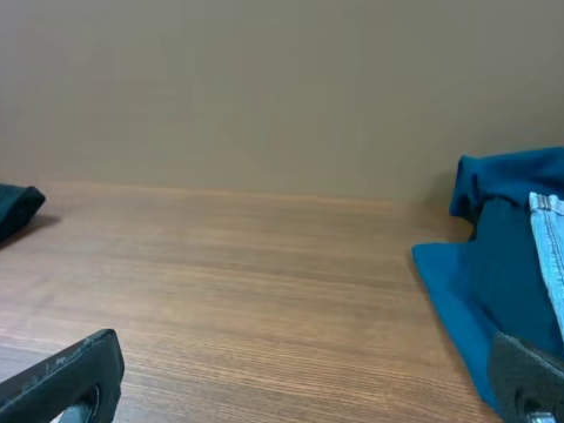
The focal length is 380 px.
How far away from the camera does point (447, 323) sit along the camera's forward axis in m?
0.334

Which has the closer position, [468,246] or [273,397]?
[273,397]

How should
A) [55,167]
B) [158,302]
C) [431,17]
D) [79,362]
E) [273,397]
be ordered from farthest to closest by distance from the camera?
[55,167]
[431,17]
[158,302]
[273,397]
[79,362]

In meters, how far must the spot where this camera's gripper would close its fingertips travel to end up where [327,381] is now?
0.237

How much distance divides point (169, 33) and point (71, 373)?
596 mm

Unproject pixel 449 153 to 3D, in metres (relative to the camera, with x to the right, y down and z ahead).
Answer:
(0.250, -0.087, 0.548)

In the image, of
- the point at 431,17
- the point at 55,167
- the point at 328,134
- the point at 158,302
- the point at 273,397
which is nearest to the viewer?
the point at 273,397

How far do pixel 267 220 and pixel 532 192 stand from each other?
35.7 cm

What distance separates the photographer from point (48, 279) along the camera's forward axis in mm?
470

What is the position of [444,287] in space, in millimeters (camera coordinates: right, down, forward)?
(166, 77, 375)

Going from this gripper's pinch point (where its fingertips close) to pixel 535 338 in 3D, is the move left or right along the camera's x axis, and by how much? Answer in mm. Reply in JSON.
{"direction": "right", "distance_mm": 191}

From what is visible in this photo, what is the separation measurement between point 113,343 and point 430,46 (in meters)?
0.525

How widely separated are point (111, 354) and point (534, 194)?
496 mm

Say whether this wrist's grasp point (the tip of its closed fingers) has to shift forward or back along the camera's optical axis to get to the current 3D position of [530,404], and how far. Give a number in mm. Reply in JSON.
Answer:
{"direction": "back", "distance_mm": 18}

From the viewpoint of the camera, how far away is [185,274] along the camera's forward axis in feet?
1.499

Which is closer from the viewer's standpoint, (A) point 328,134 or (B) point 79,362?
(B) point 79,362

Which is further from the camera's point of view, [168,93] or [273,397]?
[168,93]

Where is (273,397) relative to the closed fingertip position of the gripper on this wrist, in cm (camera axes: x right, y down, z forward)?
(-1.4, 11.0, 20.1)

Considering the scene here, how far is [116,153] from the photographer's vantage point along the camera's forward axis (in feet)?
2.332

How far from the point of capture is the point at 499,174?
46.7cm

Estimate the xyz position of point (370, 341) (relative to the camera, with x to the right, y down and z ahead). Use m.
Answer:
(0.081, 0.118, 0.340)

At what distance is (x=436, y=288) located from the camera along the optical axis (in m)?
0.377

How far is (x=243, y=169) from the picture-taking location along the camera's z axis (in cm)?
65.5

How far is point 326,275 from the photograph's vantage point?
0.437m

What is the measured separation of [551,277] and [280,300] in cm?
26.0

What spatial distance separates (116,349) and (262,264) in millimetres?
368

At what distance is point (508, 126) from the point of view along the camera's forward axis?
1.666 ft
